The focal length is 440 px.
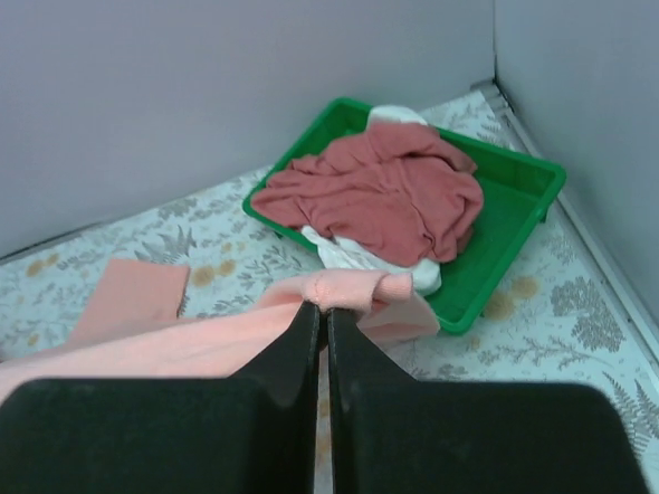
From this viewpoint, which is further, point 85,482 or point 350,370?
point 350,370

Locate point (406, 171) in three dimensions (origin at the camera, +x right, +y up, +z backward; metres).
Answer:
(0.100, 0.099, -0.576)

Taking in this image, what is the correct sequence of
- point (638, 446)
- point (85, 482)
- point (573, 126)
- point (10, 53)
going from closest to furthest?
point (85, 482) < point (638, 446) < point (573, 126) < point (10, 53)

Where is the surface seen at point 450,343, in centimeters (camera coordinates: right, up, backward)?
(14.2, -11.3, -51.4)

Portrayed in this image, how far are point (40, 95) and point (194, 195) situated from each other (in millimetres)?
270

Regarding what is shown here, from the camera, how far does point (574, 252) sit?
52.7 centimetres

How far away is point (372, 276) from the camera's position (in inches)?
5.34

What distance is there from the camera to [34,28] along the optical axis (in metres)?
0.550

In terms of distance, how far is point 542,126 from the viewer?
2.007ft

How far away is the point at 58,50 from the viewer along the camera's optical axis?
0.576m

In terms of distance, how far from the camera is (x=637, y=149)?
41.7cm

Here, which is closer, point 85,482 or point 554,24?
point 85,482

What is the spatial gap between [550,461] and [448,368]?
1.647ft

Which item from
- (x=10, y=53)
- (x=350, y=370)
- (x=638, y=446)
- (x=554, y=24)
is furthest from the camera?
(x=10, y=53)

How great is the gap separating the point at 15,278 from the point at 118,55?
0.502 m

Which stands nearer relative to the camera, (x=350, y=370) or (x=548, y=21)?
(x=350, y=370)

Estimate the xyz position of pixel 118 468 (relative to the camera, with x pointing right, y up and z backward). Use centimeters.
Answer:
(-1.4, -1.5, -3.0)

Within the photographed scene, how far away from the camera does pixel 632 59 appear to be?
1.243 ft

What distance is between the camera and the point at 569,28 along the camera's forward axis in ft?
1.504

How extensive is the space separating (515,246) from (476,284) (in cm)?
7.5

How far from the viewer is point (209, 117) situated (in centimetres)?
70.0

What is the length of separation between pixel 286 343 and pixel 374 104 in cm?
69.1

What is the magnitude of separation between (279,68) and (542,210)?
41.8 cm
